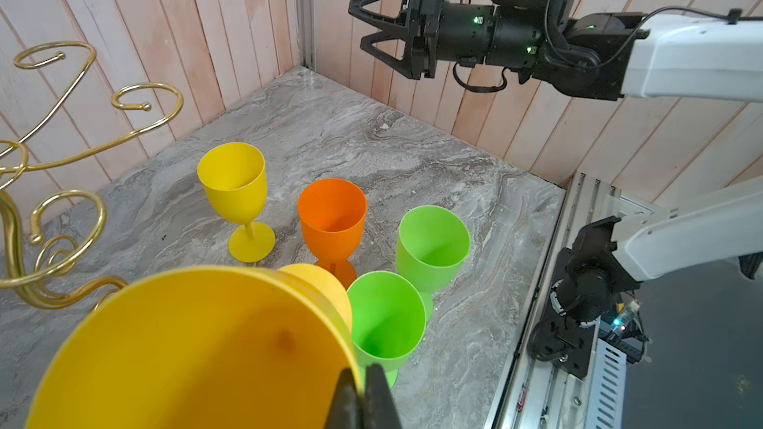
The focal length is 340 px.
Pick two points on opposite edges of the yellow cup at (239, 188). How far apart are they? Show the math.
True span ≈ 18.4 cm
Endpoints: (221, 144), (267, 254)
Apparent span = √((267 - 221)² + (254 - 144)²) = 119 px
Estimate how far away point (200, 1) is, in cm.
65.2
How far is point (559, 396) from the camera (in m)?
0.447
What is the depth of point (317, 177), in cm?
66.4
